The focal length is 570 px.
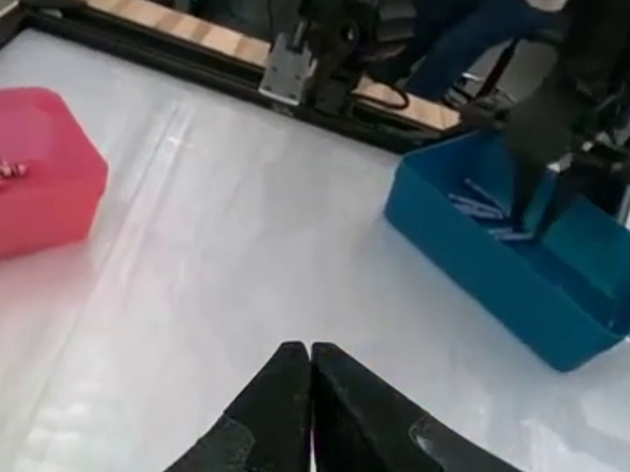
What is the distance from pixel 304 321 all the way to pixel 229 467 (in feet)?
1.351

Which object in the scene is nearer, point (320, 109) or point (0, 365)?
point (0, 365)

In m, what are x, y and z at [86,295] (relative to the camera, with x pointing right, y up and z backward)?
(-0.171, -0.045, -0.408)

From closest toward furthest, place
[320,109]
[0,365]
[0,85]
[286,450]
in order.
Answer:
[286,450]
[0,365]
[0,85]
[320,109]

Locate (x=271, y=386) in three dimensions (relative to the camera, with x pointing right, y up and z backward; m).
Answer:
(-0.007, -0.022, -0.083)

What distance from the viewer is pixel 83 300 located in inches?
15.87

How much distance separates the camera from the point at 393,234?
0.616 m

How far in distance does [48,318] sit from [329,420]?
35.5 cm

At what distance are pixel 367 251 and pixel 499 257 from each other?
0.400ft

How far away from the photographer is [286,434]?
6.8cm

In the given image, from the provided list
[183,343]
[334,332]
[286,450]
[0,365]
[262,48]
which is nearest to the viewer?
[286,450]

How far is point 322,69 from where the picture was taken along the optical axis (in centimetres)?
70.5

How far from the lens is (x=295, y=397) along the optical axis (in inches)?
3.13

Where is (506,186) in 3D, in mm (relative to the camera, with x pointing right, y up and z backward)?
(236, 60, -742)

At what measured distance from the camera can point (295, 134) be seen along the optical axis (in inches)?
27.61

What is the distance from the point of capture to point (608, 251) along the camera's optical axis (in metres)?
0.682

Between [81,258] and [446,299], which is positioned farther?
[446,299]

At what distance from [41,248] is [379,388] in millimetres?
403

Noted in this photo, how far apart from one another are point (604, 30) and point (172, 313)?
397mm

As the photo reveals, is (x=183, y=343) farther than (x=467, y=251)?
No

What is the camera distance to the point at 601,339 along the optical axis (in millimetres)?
513

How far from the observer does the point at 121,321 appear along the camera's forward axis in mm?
402

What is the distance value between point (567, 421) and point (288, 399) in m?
0.494
